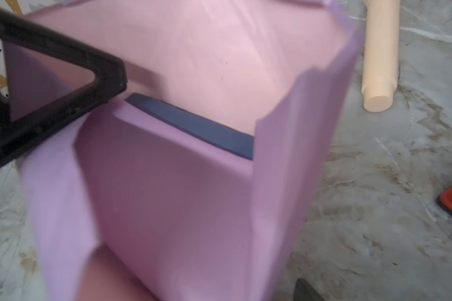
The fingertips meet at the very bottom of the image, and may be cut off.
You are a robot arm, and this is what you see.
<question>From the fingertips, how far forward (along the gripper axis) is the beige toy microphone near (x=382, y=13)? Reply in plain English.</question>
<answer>Only counting the approach direction, the beige toy microphone is forward of the fingertip plane by 24.9 centimetres.</answer>
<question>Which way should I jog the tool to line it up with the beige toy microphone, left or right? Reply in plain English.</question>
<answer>Relative to the end effector, the beige toy microphone falls on the right.</answer>
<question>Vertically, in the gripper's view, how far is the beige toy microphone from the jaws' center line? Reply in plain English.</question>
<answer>In the gripper's own frame, the beige toy microphone's up/down displacement from the approach line is 13.7 centimetres up.</answer>
